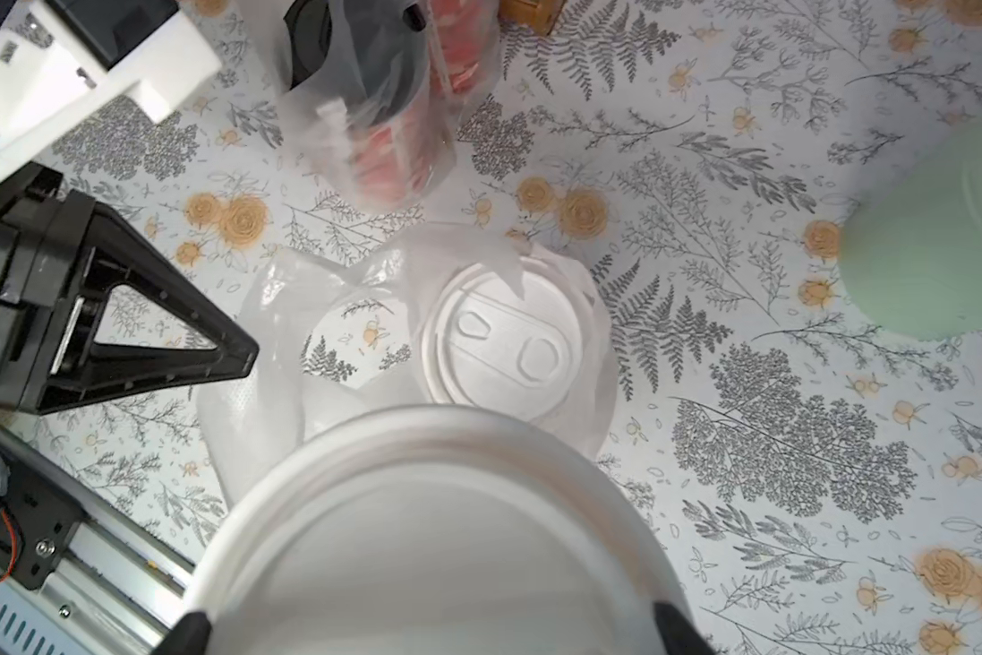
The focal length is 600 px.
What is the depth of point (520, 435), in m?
0.099
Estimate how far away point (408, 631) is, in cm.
9.1
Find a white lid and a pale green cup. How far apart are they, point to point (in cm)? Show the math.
White lid: pixel (433, 577), depth ≈ 9.3 cm
Pale green cup: pixel (946, 267), depth ≈ 34.3 cm
Offset in the image plane ≈ 30.3 cm
Depth offset = 34.3 - 9.3 = 25.0 cm
Straight-line distance = √(offset in the image plane² + depth offset²) = √(30.3² + 25.0²) = 39.3 cm
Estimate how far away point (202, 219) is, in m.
0.538
